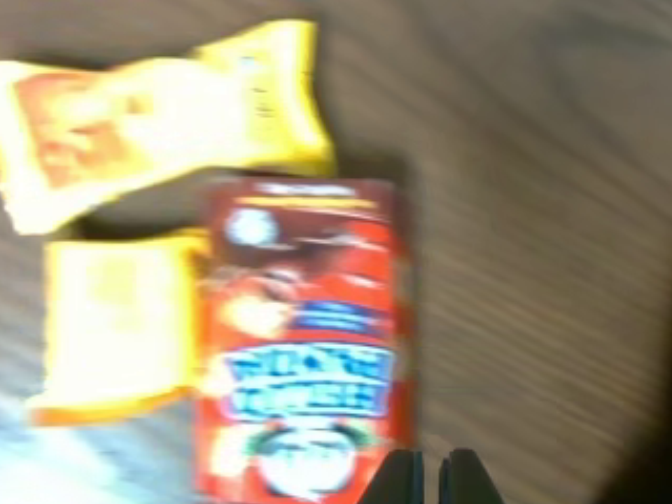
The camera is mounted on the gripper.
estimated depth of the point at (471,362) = 30.3 cm
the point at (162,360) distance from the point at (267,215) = 6.9 cm
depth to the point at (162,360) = 27.2 cm
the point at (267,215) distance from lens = 26.0 cm
